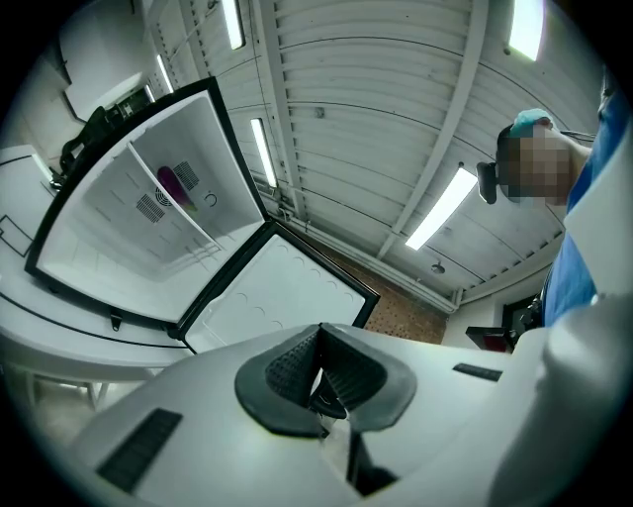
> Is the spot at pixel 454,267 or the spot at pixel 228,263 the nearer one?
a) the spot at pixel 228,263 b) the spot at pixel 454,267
a) the spot at pixel 228,263
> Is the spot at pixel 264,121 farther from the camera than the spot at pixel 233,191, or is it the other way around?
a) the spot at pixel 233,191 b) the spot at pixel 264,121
b) the spot at pixel 264,121
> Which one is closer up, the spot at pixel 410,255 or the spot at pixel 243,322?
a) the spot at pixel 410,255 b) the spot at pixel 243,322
b) the spot at pixel 243,322
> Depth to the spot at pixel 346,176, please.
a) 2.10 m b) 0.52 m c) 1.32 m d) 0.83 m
a) 2.10 m
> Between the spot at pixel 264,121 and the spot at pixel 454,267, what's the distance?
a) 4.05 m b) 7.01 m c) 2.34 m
a) 4.05 m
